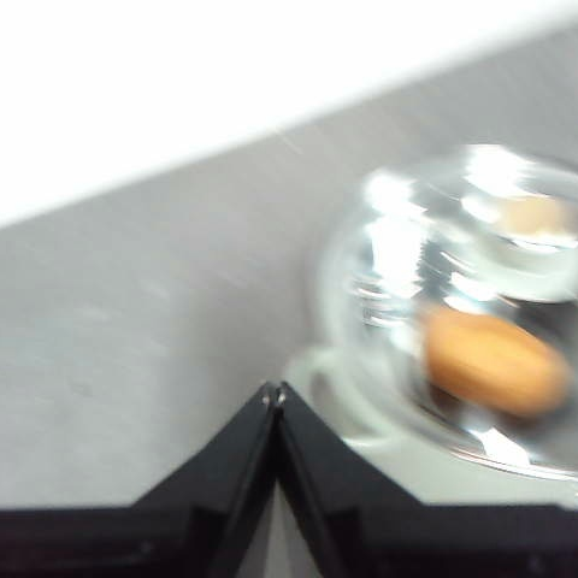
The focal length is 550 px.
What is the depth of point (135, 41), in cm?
58.6
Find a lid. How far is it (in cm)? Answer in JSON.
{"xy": [412, 241], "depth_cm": 40.2}
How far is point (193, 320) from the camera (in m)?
0.539
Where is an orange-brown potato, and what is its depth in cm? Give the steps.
Pixel: (494, 360)
Edges: (476, 404), (506, 320)
Apparent size = √((506 − 476)² + (404 − 320)²) = 89 px
Actual size ≈ 6.0 cm
Depth = focal length × actual size ÷ apparent size = 550 × 6.0 ÷ 89 = 37.1 cm
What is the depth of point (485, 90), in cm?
69.8
